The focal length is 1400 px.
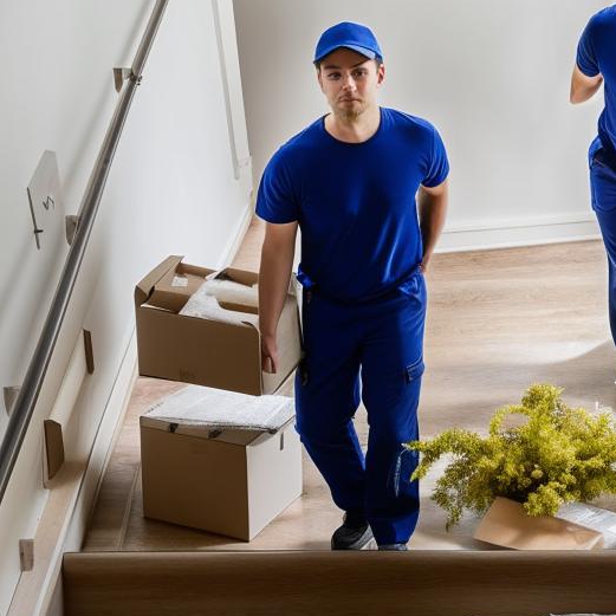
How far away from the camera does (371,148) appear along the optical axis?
352cm

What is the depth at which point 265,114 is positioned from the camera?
6.33 m

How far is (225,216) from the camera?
5.81 meters

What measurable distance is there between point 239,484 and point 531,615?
879 mm

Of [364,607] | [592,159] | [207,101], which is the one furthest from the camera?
[207,101]

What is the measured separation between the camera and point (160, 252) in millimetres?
4662

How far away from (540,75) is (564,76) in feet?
0.35

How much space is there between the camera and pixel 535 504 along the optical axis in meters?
3.61

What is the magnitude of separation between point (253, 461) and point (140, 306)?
512 mm

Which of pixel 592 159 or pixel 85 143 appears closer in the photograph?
pixel 85 143

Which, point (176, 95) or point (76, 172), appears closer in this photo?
point (76, 172)

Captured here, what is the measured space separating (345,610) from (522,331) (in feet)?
6.87

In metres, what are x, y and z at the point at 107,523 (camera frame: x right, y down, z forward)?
(-0.55, 0.59, 3.87)

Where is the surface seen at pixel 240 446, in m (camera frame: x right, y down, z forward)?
(-0.18, 0.36, 3.70)

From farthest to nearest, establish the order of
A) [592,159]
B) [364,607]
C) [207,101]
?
[207,101] → [592,159] → [364,607]

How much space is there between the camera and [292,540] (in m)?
3.93

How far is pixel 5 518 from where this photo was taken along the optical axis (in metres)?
3.12

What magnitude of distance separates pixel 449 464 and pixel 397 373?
0.47m

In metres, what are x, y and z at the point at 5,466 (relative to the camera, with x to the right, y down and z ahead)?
(-0.55, 0.29, 2.60)

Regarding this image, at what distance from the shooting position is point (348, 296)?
3614 mm

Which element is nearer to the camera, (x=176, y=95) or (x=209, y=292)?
(x=209, y=292)

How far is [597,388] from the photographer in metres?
4.74

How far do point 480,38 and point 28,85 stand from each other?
324 cm
